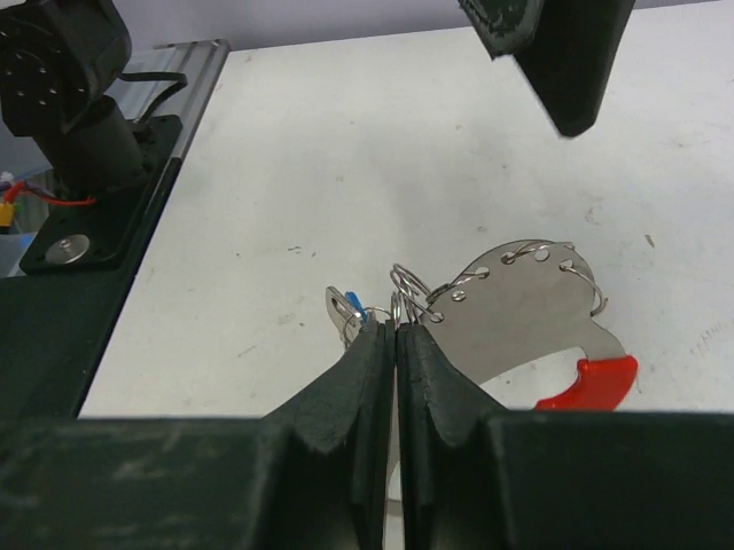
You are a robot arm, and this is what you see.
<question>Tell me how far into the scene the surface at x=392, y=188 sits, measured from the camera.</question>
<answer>About 38.5 cm.</answer>
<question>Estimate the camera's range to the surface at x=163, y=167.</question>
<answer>About 43.7 cm.</answer>
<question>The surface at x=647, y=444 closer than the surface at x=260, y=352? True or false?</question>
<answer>True.</answer>
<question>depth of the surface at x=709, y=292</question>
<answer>About 27.9 cm.</answer>
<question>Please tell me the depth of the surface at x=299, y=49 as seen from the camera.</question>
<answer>About 59.4 cm.</answer>
